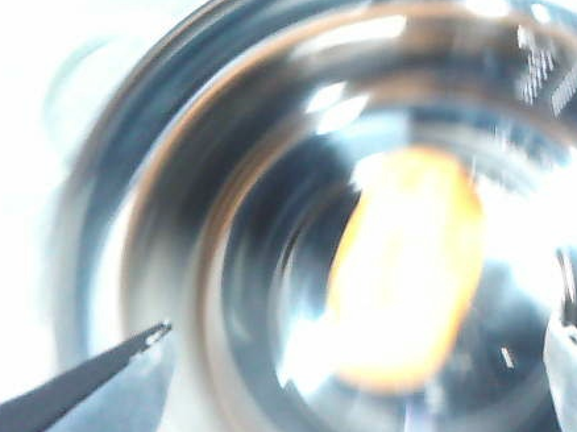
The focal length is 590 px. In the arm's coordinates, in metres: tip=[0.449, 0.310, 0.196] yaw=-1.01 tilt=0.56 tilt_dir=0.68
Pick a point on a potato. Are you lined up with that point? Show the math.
Potato: pixel (403, 271)
Spot straight below the gripper: (387, 337)
Error right in the picture ≈ 0.006 m
Error up in the picture ≈ 0.026 m
Picture right, in the arm's axes = (cos(yaw), sin(yaw)) = (cos(-1.01), sin(-1.01)) = (0.532, -0.847)
Picture up, in the arm's axes = (-sin(yaw), cos(yaw)) = (0.847, 0.532)
Move = error right * picture right + error up * picture up = 0.006 * (0.532, -0.847) + 0.026 * (0.847, 0.532) = (0.025, 0.009) m
Goal = tip + move = (0.449, 0.310) + (0.025, 0.009) = (0.474, 0.319) m
Length of the move = sqrt(0.025^2 + 0.009^2) = 0.027 m
Lined up (within 0.02 m)? 0.027 >= 0.02, so no
